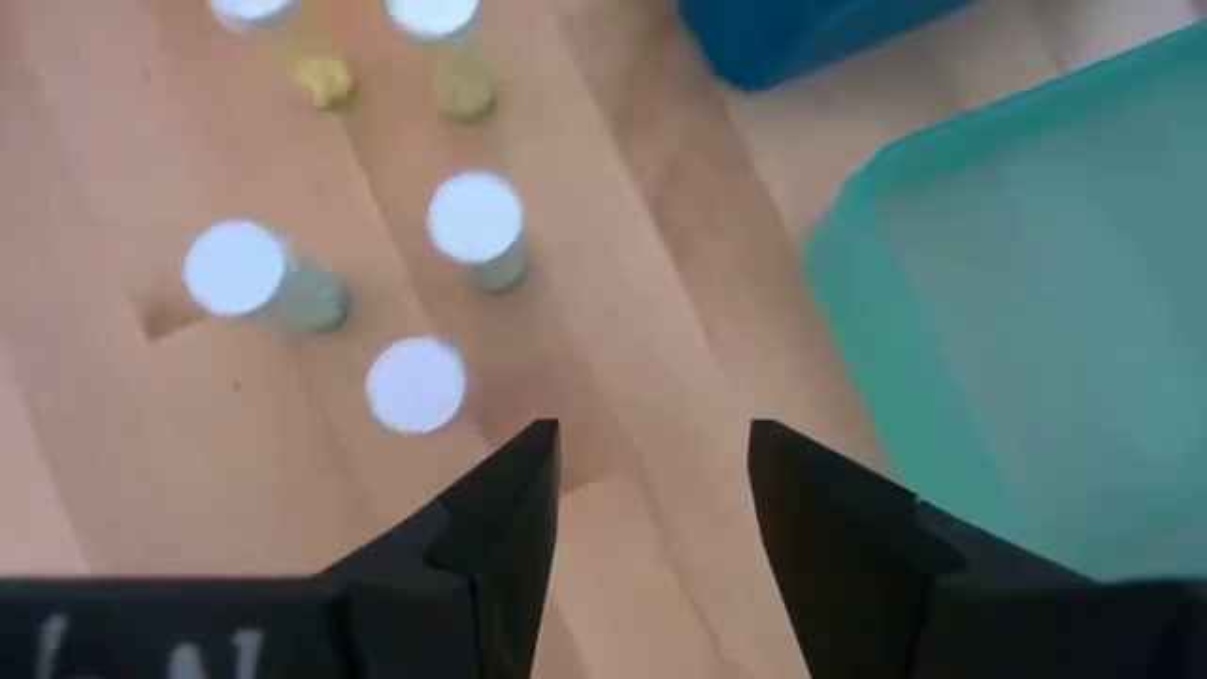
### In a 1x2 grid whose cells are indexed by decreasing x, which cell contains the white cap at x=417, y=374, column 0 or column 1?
column 1

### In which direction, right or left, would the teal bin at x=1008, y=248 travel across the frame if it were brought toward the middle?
left

